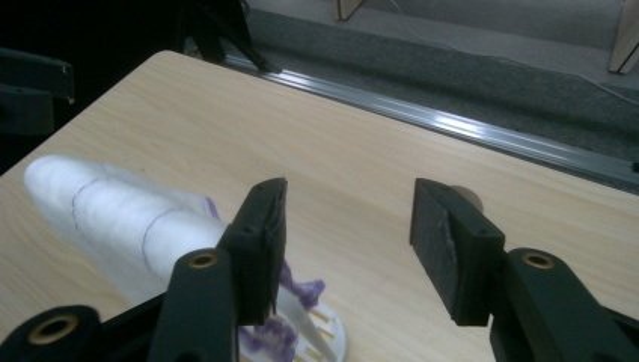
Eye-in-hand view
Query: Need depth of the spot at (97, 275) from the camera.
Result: Around 34.5 cm.
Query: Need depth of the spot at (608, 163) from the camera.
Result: Around 100.1 cm.
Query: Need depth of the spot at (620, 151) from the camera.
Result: Around 102.7 cm.
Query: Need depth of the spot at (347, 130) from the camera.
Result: Around 41.1 cm.
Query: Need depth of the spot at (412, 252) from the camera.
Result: Around 31.3 cm.
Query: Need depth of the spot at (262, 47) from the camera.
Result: Around 161.5 cm.
